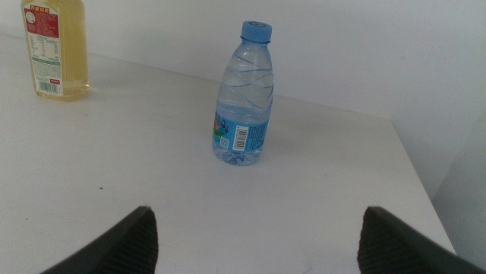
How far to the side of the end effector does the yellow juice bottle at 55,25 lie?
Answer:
About 24 cm to the left, I think.
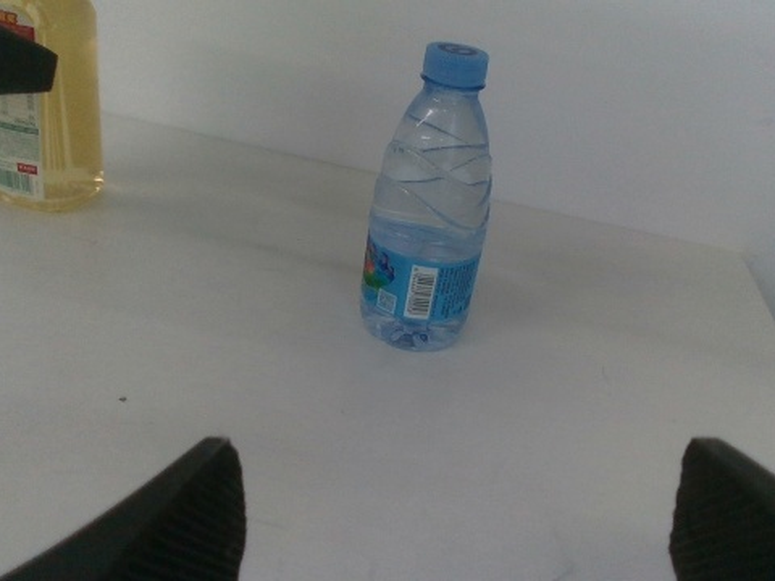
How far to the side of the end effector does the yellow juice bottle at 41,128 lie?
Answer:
About 24 cm to the left, I think.
